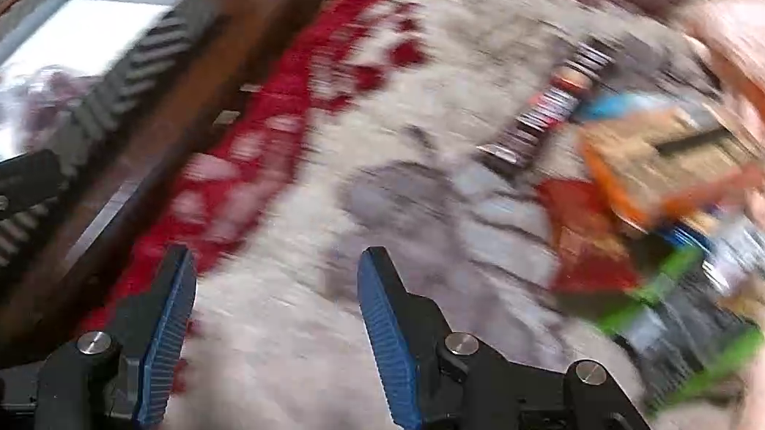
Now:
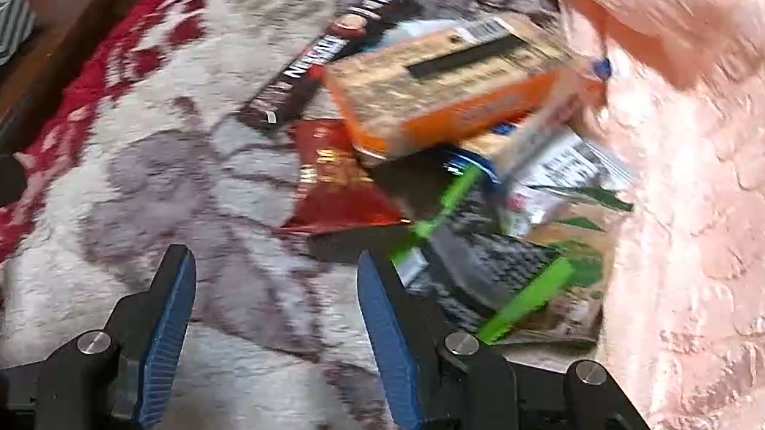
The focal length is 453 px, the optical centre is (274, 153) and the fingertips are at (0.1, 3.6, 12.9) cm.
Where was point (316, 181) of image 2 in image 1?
[580, 242]
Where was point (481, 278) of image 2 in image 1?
[705, 343]
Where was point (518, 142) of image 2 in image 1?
[722, 223]
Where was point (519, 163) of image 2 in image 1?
[719, 241]
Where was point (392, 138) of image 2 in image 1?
[650, 213]
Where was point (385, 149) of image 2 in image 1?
[644, 222]
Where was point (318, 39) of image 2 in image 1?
[544, 90]
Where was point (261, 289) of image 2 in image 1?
[521, 340]
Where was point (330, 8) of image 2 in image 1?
[546, 57]
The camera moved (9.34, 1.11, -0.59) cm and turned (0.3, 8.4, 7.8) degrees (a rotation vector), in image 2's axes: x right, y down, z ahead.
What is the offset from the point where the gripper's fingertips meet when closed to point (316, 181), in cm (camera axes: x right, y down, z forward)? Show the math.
In image 1: (580, 242)
Lens distortion: too large to triangulate
Depth ≈ 17.9 cm
Right of the camera = (x − centre x) × depth / focal length = (316 − 274) × 17.9 / 453 = 1.7 cm
Down from the camera = (y − centre y) × depth / focal length = (181 − 153) × 17.9 / 453 = 1.1 cm
From the fingertips = (right, down, depth) − fingertips = (1.7, 1.1, 17.9) − (0.1, 3.6, 12.9) = (1.6, -2.5, 5.0) cm
Is that point where the fingertips would close? no
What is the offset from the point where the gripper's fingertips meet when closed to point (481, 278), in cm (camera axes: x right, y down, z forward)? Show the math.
In image 1: (705, 343)
Lens distortion: too large to triangulate
Depth ≈ 13.2 cm
Right of the camera ≈ 6.7 cm
Down from the camera ≈ 4.1 cm
From the fingertips = (right, down, depth) − fingertips = (6.7, 4.1, 13.2) − (0.1, 3.6, 12.9) = (6.6, 0.5, 0.3) cm
Is that point where the fingertips would close? no
